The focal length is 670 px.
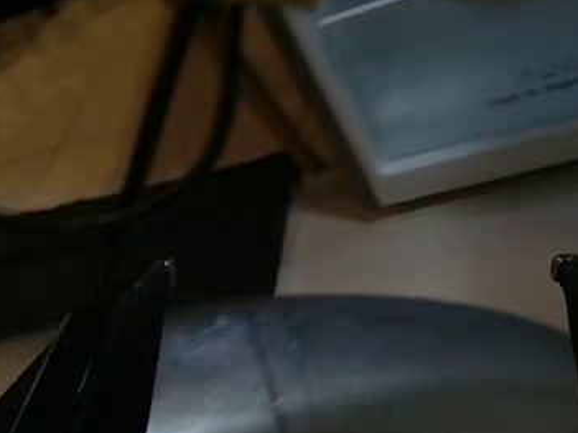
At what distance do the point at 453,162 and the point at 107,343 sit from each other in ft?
2.393

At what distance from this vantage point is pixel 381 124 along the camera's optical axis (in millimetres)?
774

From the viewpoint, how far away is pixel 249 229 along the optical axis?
0.913 meters

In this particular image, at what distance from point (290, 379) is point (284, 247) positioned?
2.154 feet

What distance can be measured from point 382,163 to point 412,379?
1.937 feet

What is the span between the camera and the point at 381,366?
237mm

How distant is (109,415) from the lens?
8.5 centimetres

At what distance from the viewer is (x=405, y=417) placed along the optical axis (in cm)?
24.0

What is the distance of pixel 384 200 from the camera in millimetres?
836

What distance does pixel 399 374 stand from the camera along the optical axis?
0.780ft

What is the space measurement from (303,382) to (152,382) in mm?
125

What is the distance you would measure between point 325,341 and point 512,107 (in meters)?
0.567

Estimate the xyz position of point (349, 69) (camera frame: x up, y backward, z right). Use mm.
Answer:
(159, -715, 66)

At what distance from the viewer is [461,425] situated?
25.4 centimetres

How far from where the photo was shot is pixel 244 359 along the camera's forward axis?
0.749ft

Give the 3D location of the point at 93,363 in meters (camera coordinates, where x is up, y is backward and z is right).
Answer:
(-0.018, -0.084, -0.024)

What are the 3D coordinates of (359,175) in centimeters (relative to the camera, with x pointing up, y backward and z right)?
(5.1, -81.6, 8.7)
